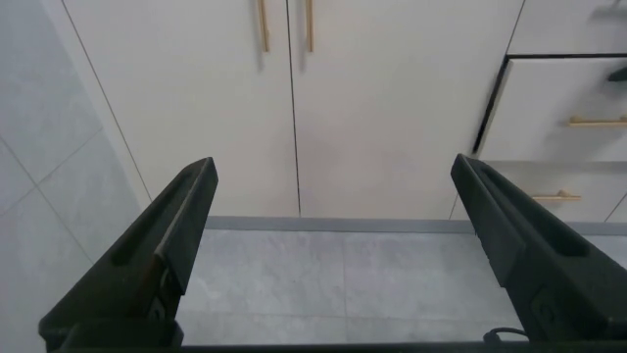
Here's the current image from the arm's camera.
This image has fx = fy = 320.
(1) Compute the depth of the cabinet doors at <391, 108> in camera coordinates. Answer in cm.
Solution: 68.0 centimetres from the camera.
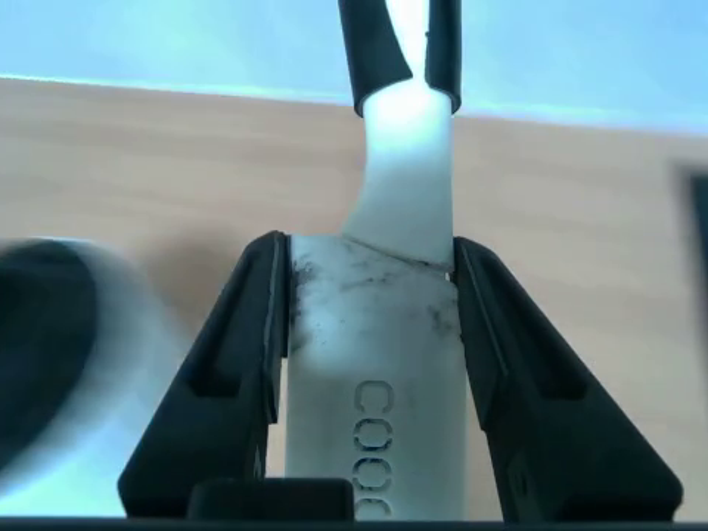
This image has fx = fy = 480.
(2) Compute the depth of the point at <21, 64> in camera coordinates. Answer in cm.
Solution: 77.2 centimetres from the camera.
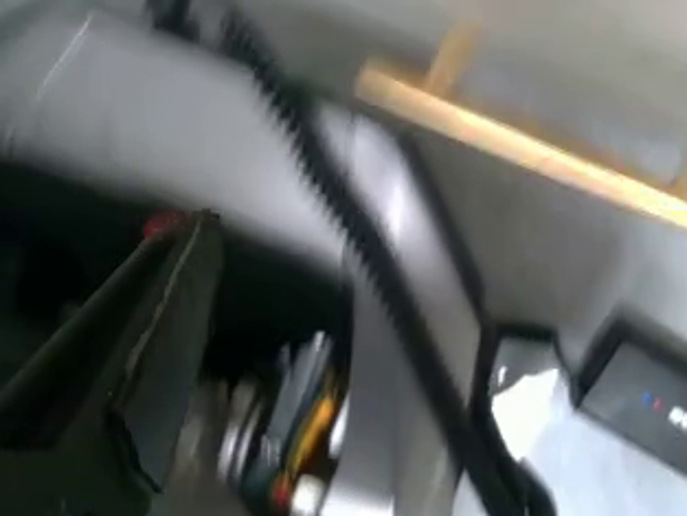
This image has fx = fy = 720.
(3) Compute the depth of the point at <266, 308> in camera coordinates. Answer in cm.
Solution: 51.6 centimetres from the camera.
